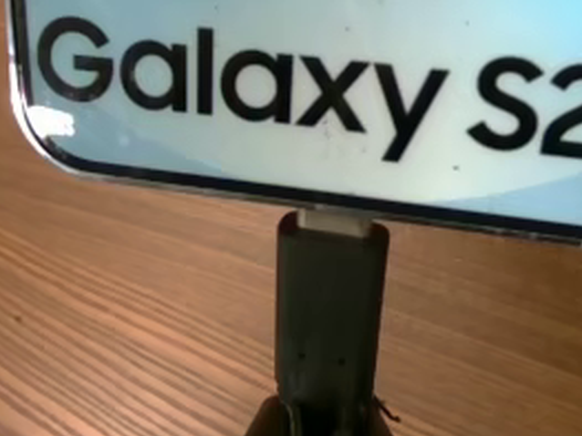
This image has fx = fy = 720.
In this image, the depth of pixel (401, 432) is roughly 0.353 metres.
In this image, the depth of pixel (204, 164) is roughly 0.076 metres.
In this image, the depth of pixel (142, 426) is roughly 0.421 metres.
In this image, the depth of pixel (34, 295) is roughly 0.462 metres.
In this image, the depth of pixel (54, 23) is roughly 0.075 metres.
